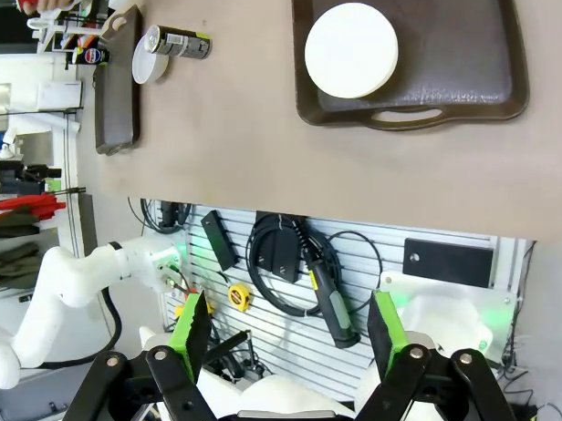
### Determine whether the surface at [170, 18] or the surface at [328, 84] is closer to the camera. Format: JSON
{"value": "surface at [328, 84]"}

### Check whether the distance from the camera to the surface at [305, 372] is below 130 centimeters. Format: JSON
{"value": true}

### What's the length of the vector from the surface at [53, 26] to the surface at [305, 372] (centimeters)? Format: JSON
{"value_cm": 315.2}

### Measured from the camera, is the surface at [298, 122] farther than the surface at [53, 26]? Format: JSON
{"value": false}

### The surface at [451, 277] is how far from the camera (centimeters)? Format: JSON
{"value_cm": 47.3}

